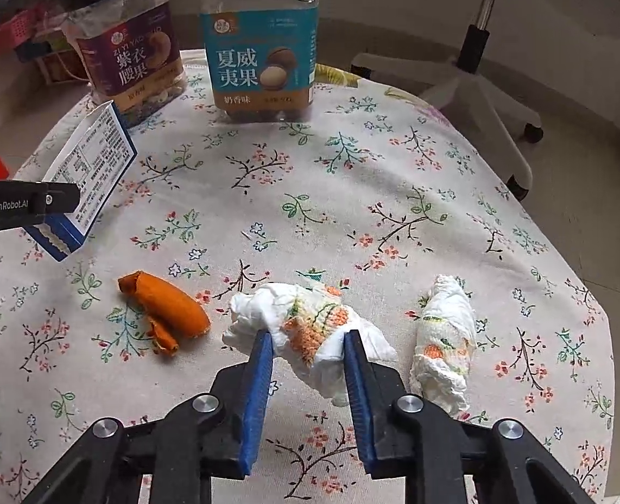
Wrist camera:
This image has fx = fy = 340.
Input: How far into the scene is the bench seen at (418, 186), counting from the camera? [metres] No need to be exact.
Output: ~0.25 m
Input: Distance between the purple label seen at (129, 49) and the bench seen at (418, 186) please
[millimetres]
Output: ~288 mm
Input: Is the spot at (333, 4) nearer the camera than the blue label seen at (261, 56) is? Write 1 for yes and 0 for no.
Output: 0
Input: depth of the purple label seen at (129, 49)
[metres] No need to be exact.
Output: ~0.24 m
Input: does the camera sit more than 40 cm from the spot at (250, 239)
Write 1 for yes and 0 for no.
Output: 0
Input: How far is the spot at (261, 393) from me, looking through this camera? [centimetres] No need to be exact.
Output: ~9 cm
